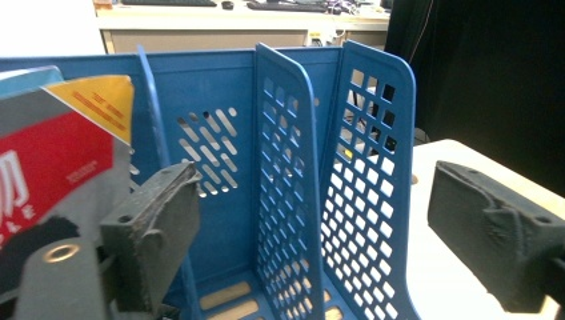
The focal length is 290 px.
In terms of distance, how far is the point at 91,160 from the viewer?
164 millimetres

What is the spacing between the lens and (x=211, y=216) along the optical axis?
0.956 ft

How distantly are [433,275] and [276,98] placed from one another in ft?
1.098

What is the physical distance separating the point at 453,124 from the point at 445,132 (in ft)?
0.231

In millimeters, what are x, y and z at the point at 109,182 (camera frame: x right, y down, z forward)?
(-107, 14, 179)

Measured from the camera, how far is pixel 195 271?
0.329 m

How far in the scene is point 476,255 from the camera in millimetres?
76

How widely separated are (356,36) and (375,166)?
1.617m

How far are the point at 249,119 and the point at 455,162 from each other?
1.851 feet

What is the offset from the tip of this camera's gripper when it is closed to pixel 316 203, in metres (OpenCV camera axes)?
(0.012, 0.020, 0.069)

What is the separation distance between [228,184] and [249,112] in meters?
0.075

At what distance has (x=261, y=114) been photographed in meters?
0.233

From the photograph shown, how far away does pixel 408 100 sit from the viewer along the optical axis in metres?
0.205

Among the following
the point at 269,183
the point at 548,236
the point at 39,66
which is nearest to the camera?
the point at 548,236

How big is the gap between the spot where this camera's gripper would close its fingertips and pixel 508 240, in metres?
0.065

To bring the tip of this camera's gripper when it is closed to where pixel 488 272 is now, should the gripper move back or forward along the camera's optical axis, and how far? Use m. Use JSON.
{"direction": "back", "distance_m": 0.041}

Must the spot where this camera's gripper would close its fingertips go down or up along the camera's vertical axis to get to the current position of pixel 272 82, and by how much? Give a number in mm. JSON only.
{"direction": "up", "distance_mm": 63}

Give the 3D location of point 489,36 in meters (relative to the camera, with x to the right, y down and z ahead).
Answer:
(0.960, -0.574, 1.332)

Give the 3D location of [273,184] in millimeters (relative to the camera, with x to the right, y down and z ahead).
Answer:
(-8, 20, 243)

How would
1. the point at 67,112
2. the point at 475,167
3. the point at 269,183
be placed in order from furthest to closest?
1. the point at 475,167
2. the point at 269,183
3. the point at 67,112

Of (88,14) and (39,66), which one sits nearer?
(39,66)

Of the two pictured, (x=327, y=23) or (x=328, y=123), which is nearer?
(x=328, y=123)

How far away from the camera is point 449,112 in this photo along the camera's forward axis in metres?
1.605

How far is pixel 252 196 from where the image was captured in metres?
0.292

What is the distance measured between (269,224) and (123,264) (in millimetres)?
215

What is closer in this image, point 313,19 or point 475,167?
point 475,167

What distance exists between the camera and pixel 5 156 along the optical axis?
0.412 feet
